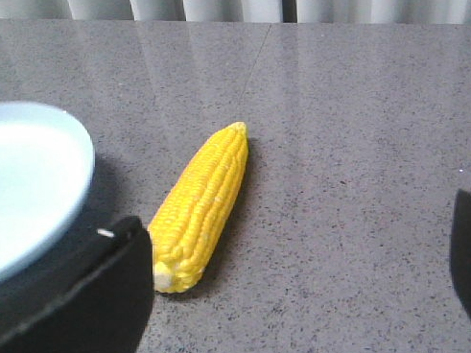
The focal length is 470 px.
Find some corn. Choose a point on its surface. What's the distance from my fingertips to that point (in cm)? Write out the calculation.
Where the fingertips would meet: at (307, 247), depth: about 11.7 cm
Corn: at (186, 226), depth: about 31.7 cm
Ahead = object depth - fingertip depth = 31.7 - 11.7 = 20.0 cm
Right of the fingertips: about -7.6 cm
Down from the fingertips: about 4.1 cm
Distance = sqrt(ahead^2 + right^2 + down^2) = sqrt(20.0^2 + (-7.6)^2 + 4.1^2) = 21.8 cm
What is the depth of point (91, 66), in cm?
62.6
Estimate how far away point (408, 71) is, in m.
0.58
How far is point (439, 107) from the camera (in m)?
0.51
